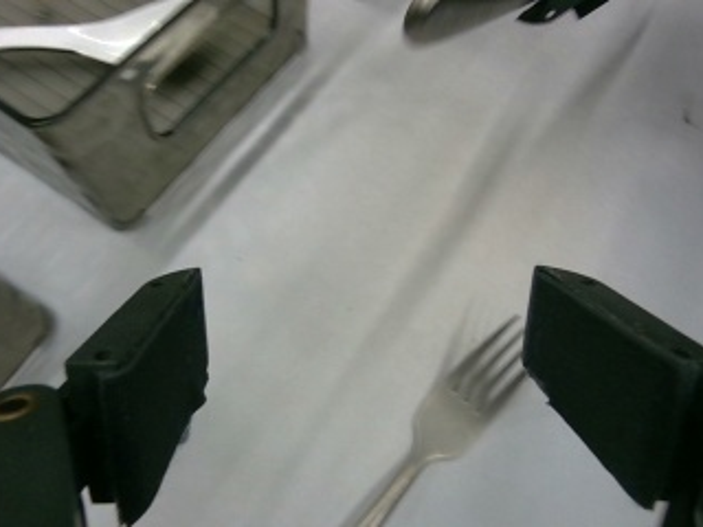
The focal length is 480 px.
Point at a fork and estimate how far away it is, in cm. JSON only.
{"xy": [466, 398], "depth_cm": 19.5}
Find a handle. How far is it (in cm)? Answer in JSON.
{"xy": [411, 466], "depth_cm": 18.4}
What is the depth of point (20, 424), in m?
0.061
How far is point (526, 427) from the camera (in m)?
0.191
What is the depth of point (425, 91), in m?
0.256
